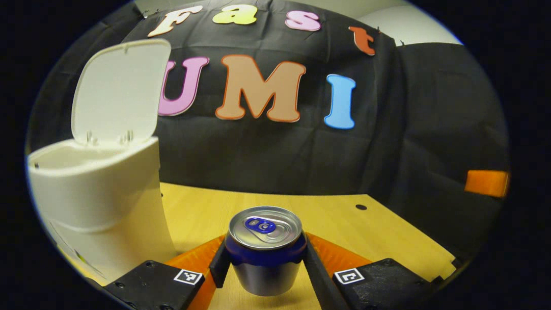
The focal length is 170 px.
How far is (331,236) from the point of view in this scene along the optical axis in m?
0.377

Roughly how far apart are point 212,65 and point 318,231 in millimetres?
758

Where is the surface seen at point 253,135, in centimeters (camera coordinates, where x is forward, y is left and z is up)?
(61.0, 8.3, 8.6)

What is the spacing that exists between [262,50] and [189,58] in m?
0.305

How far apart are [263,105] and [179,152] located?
0.402 m

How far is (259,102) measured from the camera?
578 millimetres

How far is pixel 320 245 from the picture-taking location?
4.21 inches

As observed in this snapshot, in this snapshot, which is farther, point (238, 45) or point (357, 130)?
point (357, 130)

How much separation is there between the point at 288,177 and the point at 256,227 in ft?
1.899

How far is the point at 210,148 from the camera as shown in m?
0.595

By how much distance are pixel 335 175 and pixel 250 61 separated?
0.669m

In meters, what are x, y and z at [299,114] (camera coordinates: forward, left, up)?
(0.614, -0.097, 0.182)

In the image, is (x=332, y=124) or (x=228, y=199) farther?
(x=332, y=124)

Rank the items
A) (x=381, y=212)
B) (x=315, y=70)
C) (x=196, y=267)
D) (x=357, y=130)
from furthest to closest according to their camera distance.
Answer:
(x=357, y=130), (x=315, y=70), (x=381, y=212), (x=196, y=267)

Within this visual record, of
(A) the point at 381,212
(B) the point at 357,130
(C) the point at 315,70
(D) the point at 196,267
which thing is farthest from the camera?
(B) the point at 357,130

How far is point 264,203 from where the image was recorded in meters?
0.558

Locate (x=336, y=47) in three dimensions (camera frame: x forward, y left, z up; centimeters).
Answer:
(54.8, -29.3, 56.6)

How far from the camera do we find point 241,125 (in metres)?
0.591

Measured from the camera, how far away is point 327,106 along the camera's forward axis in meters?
0.620

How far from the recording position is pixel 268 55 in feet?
1.754

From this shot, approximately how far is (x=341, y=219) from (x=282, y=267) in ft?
1.536

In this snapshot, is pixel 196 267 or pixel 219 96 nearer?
pixel 196 267

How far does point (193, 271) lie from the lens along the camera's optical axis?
0.062 metres
